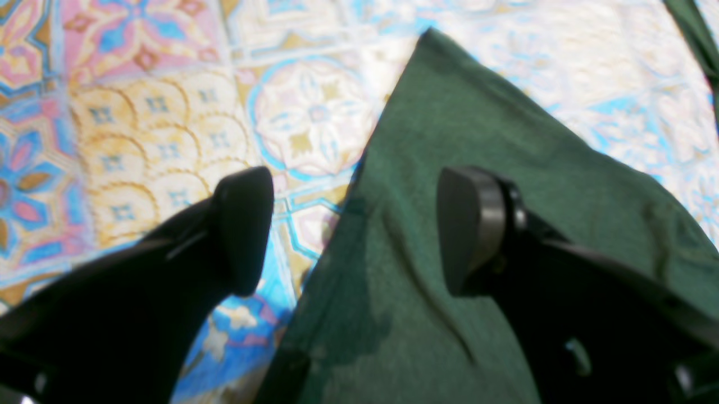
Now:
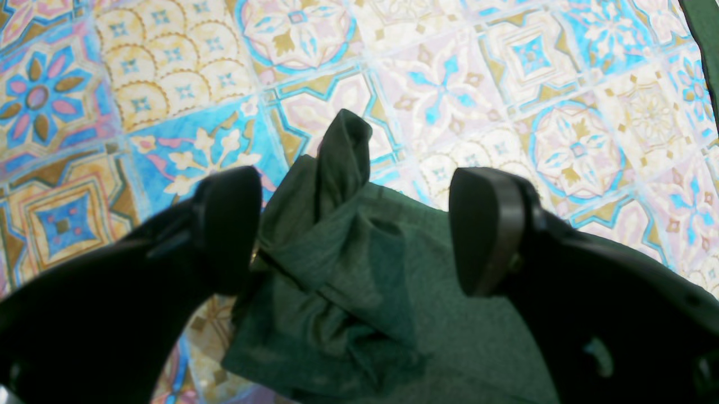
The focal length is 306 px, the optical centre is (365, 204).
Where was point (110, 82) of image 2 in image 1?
[85, 182]
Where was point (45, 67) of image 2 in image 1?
[8, 155]
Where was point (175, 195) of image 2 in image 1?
hidden
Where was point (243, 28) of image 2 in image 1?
[255, 124]
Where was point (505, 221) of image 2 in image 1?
on the gripper
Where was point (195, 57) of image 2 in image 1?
[196, 155]
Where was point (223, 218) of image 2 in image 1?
on the gripper
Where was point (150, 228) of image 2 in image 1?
on the gripper
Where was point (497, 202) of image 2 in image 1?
on the gripper
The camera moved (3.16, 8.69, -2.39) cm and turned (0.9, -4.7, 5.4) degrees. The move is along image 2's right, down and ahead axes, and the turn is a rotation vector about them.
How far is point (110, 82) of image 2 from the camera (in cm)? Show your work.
Match in image 1: (85, 182)
Lens distortion: small
With the camera's turn undone = (85, 182) rotated by (-0.9, 4.7, -5.4) degrees = (128, 212)
Shift in y = 212 - 82 = 130 px
Pixels from centre = 212 - 204 = 8 px
Depth = (focal length * move down - pixels from centre * move ahead) / shift = (306 * 8.69 - 8 * (-2.39)) / 130 = (2659.14 - (-19.12)) / 130 = 2678.26 / 130 = 20.6 cm
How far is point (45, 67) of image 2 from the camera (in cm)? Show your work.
Match in image 1: (8, 155)
Lens distortion: too large to triangulate
Depth by eye: about 20.0 cm
